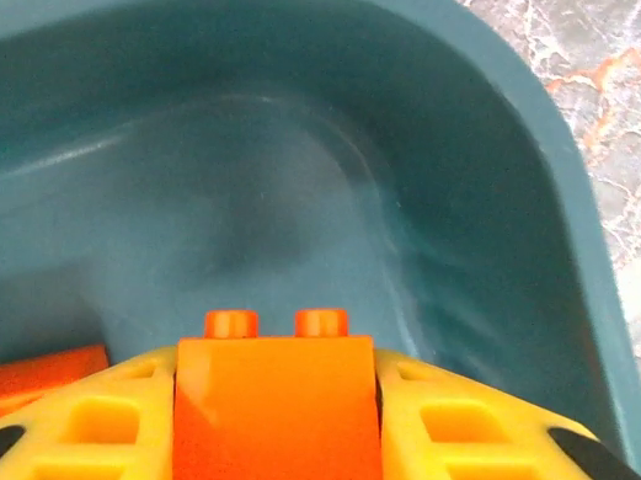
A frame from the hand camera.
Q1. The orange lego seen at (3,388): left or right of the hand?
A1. I'm going with left.

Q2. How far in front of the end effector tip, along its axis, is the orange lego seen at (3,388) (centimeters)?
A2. The orange lego seen at (3,388) is 1 centimeter ahead.

